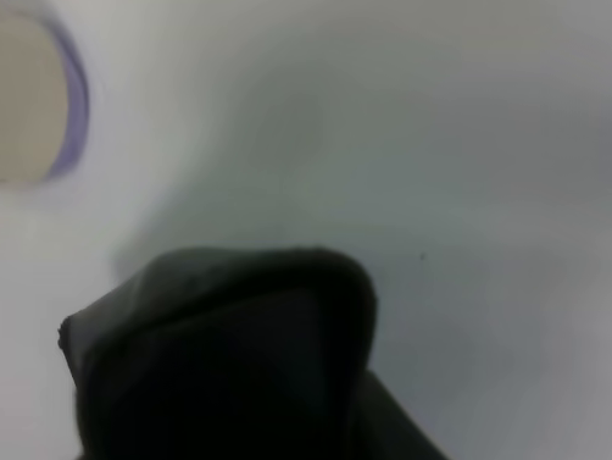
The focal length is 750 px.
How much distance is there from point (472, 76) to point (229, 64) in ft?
0.26

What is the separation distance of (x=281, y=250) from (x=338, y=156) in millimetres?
36

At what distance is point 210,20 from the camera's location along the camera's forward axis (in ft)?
0.78

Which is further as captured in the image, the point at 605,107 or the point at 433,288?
the point at 433,288

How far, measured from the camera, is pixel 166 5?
0.807 ft

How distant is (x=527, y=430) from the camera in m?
0.19

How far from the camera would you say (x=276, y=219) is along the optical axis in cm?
23.1

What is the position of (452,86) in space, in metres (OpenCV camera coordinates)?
(0.038, -0.037, 0.196)

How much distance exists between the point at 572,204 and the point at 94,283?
0.570 feet

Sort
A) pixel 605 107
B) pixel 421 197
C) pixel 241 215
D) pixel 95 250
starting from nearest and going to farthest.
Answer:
pixel 605 107 → pixel 421 197 → pixel 241 215 → pixel 95 250

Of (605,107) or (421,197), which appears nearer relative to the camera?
(605,107)

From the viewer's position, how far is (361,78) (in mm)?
210

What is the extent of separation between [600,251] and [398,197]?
0.06m

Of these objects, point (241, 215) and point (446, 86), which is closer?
point (446, 86)

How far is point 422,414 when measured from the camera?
0.21m

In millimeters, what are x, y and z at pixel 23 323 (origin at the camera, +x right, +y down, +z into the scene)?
(-113, 38, 302)

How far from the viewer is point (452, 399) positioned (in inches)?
8.05

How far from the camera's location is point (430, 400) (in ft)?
0.68

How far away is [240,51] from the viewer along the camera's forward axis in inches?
9.13

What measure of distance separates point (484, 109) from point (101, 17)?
14.2 centimetres

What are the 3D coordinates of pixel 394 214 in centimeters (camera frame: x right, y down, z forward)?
(2.5, -0.4, 20.8)

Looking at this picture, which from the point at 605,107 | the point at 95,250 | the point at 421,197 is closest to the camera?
the point at 605,107
